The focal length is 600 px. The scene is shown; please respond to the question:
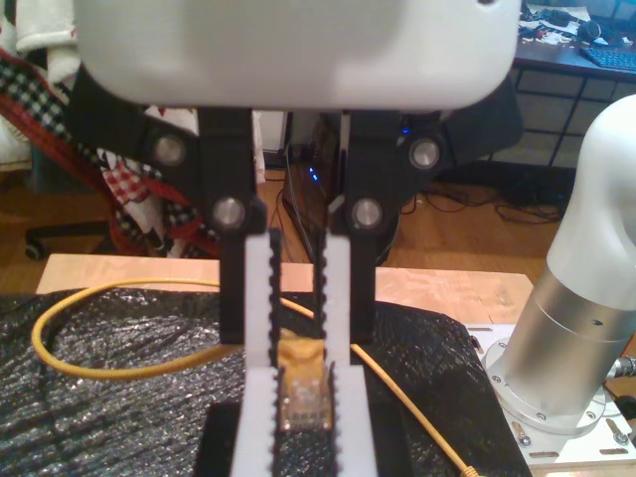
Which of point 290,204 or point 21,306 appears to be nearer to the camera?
point 21,306

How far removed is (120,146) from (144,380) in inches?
15.60

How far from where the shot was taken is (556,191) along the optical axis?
245.5cm

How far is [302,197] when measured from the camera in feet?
6.847

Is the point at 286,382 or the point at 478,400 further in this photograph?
the point at 478,400

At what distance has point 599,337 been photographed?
54.9 centimetres

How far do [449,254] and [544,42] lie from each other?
73.9 centimetres

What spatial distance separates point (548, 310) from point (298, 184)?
1.616 meters

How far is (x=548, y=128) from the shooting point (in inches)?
86.88

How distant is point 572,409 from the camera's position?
61.1 centimetres

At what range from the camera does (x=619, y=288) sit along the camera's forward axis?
51.2cm

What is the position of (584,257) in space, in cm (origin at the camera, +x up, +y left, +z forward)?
(-1.3, -22.6, 51.9)

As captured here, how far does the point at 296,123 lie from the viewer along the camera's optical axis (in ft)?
7.014

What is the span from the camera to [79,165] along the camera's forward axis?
1143mm

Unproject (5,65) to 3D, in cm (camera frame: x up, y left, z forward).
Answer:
(29.7, 52.3, 101.9)

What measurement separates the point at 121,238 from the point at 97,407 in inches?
34.01

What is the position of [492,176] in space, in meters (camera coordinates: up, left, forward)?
(0.267, -0.694, 2.438)

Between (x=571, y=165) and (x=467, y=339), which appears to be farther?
(x=571, y=165)

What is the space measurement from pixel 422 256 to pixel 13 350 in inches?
66.35

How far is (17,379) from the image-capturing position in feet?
1.546

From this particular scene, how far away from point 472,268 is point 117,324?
1674 mm

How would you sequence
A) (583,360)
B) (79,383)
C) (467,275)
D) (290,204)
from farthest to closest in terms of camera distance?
(290,204), (467,275), (583,360), (79,383)

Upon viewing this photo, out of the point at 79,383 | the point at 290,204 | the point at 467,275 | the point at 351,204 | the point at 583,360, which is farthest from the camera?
the point at 290,204
